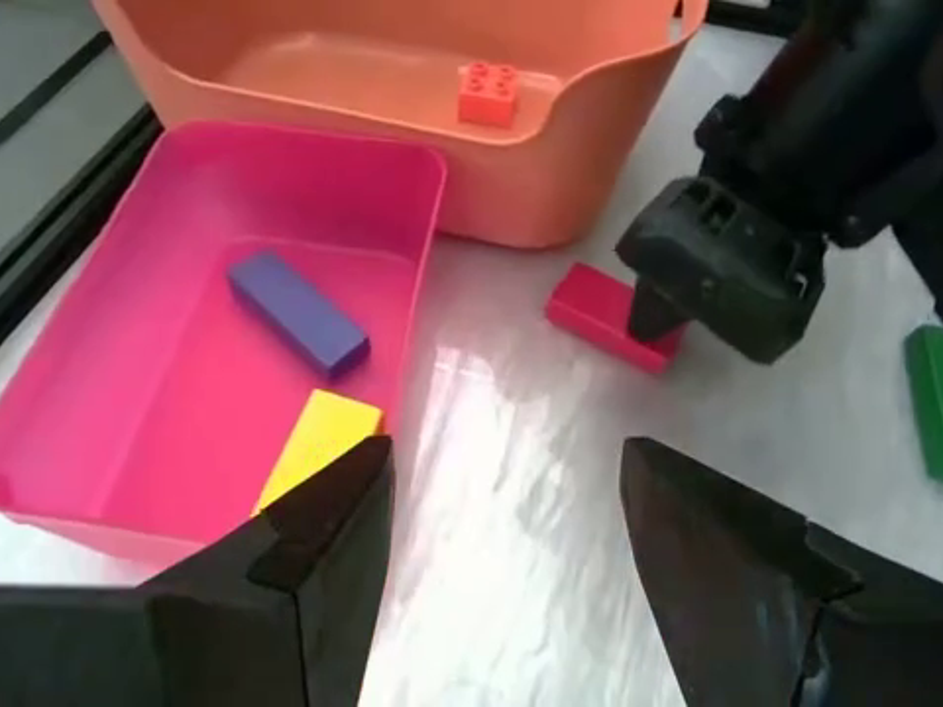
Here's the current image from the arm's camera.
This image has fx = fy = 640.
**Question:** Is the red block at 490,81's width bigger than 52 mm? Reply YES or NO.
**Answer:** NO

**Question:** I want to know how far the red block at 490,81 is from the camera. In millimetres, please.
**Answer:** 377 mm

